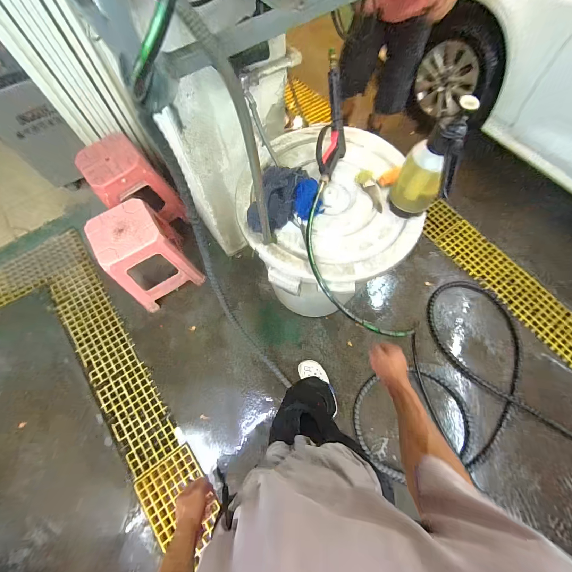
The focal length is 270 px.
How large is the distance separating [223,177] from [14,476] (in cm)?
161.1

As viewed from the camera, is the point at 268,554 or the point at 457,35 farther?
the point at 457,35

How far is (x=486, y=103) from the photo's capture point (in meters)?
1.570

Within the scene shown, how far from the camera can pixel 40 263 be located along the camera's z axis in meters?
1.597

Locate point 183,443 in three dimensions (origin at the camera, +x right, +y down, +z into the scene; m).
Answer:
(-0.474, 0.727, 1.256)

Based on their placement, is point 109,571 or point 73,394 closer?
point 109,571

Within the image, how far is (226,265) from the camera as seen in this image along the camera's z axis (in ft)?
5.208

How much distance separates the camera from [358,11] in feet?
4.090

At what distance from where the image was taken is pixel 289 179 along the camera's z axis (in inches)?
32.86

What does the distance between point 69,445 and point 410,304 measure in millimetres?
1801

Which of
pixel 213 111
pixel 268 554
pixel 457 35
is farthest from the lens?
pixel 457 35

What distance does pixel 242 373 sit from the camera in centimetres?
134.1

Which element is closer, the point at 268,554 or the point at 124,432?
the point at 268,554

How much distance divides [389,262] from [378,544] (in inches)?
27.09

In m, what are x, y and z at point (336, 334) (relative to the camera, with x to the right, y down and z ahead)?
(0.262, 0.253, 1.409)

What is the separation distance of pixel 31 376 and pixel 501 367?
7.577 feet

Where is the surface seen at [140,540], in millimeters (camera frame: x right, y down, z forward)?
(-601, 1050, 1119)

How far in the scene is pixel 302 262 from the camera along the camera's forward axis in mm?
790

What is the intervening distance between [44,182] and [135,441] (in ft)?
5.073

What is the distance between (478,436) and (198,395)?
1.302 metres

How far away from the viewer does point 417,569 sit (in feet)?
0.585

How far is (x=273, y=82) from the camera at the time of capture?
913 mm

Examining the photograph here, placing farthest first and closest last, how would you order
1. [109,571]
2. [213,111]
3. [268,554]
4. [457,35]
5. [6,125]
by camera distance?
[457,35] > [6,125] > [109,571] > [213,111] > [268,554]
